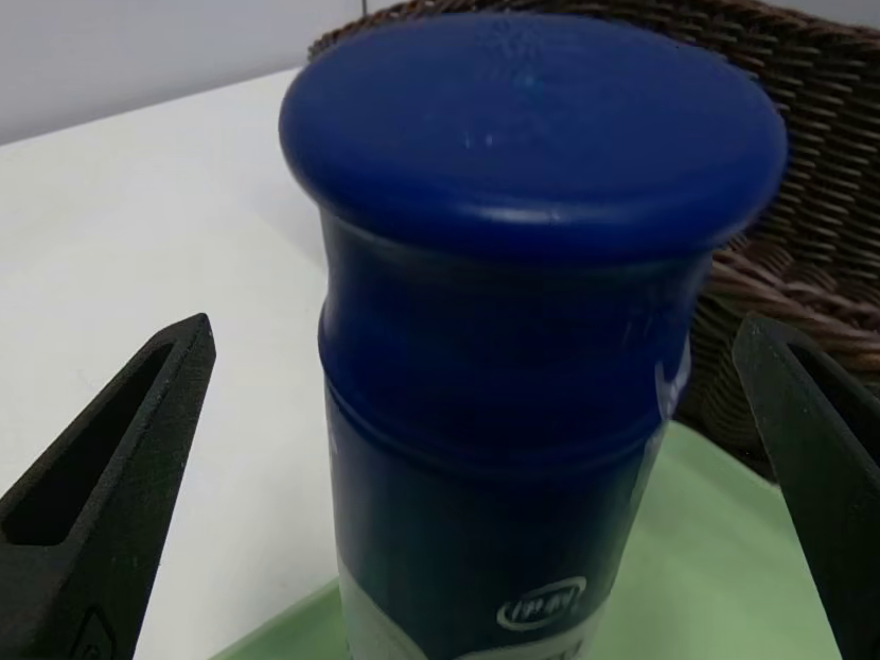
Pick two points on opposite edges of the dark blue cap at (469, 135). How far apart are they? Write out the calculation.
Physical span ~ 4.5 cm
Endpoints: (280, 130), (785, 146)
Span in the image = sqrt((785 - 280)**2 + (146 - 130)**2) = 505 px
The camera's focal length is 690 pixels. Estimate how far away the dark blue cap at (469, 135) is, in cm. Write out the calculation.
Depth = focal length * physical span / span in the image = 690 * 4.5 / 505 = 6.1 cm
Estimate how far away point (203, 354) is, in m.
0.116
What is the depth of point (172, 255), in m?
0.366
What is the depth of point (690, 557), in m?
0.230
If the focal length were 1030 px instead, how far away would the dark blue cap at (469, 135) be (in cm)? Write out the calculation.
Depth = focal length * physical span / span in the image = 1030 * 4.5 / 505 = 9.2 cm
